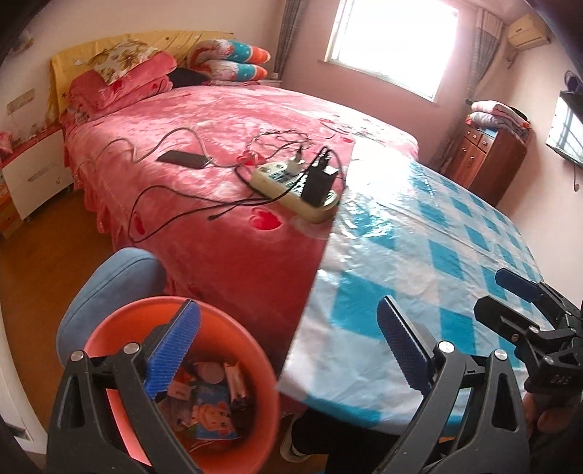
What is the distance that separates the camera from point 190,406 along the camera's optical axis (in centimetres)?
23.5

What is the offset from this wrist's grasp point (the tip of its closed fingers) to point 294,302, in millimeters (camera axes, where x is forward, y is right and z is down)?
(167, 9, 53)

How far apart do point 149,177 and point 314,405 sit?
50.9 centimetres

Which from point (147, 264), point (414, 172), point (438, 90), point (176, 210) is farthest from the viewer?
point (438, 90)

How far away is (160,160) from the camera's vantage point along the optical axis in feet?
1.517

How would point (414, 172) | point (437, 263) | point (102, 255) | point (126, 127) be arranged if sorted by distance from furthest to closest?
point (102, 255) → point (126, 127) → point (414, 172) → point (437, 263)

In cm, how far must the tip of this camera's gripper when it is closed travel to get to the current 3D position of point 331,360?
5.6

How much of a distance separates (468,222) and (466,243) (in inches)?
3.83

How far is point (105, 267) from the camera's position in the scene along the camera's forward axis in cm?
24.1

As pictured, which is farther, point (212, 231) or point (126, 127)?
point (126, 127)

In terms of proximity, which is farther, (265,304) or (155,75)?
(155,75)

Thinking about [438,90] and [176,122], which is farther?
[438,90]

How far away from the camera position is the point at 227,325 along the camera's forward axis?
8.23 inches

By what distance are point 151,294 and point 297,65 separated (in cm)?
306.0

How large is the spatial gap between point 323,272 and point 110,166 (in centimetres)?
65.9

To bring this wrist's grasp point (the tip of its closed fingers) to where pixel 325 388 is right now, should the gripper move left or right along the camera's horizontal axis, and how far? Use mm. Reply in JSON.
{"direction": "right", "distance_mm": 24}

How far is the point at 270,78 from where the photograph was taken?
228.5 centimetres

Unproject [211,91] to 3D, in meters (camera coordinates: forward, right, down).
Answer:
(1.200, -0.513, -0.981)

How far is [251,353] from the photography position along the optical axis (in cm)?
19.7

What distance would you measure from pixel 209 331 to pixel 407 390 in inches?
8.12

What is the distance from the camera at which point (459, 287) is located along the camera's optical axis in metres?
0.206

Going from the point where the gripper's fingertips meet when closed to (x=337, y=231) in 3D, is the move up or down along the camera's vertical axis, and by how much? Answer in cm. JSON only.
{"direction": "up", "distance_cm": 4.2}

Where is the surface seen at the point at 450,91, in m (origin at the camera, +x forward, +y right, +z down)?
(1.578, 1.799, -1.627)

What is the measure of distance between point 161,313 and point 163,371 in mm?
172

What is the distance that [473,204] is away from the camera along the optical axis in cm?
42.1

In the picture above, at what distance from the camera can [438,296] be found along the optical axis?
0.191m

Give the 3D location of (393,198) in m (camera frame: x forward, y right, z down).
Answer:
(0.318, 0.164, -0.061)
